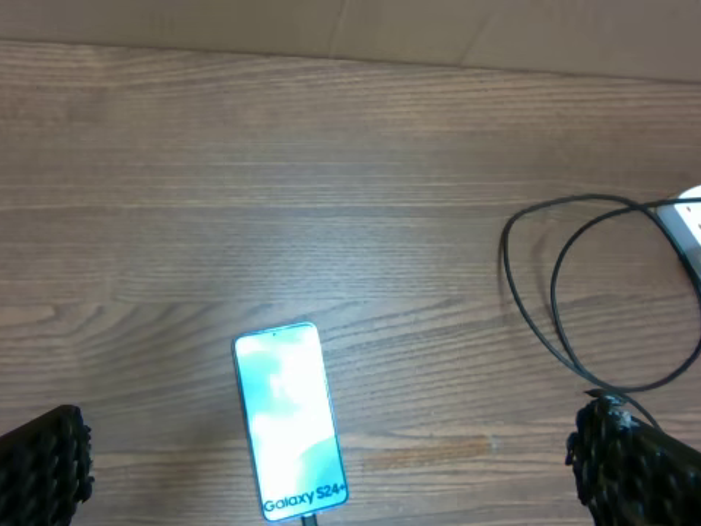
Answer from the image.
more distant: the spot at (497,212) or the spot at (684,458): spot at (497,212)
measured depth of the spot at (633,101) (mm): 581
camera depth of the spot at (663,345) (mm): 522
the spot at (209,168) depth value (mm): 447
